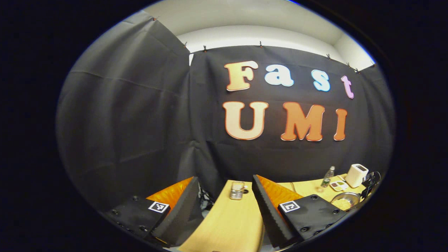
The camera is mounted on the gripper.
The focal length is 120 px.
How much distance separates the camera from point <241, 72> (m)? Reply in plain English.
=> Relative to the camera, point <241, 72> sits at a depth of 0.82 m.
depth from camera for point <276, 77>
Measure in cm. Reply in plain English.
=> The depth of point <276, 77> is 73 cm.
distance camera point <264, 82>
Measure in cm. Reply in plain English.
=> Along the camera's viewing axis, point <264, 82> is 76 cm out.
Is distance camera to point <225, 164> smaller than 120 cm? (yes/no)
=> Yes.
